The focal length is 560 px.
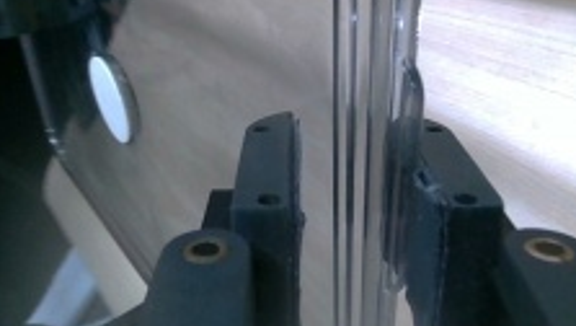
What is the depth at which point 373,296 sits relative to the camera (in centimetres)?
10.4

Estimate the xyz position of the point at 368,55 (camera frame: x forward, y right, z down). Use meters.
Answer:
(0.091, 0.013, -0.018)

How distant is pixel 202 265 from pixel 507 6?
162 millimetres

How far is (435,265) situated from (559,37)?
12.8 cm

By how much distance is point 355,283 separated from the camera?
0.103m

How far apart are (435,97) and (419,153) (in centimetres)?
11.6

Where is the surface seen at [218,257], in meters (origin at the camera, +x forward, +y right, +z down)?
(0.070, -0.009, 0.011)

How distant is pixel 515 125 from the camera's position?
7.00 inches

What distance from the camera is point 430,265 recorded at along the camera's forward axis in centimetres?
8.2

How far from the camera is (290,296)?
0.081 m

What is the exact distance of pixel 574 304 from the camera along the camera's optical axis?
2.43 inches

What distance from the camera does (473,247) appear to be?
0.254 ft

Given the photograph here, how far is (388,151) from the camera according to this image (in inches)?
3.68

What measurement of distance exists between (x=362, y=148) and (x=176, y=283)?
42mm

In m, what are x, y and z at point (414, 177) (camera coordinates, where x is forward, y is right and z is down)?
(0.090, 0.020, 0.002)

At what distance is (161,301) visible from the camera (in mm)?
62
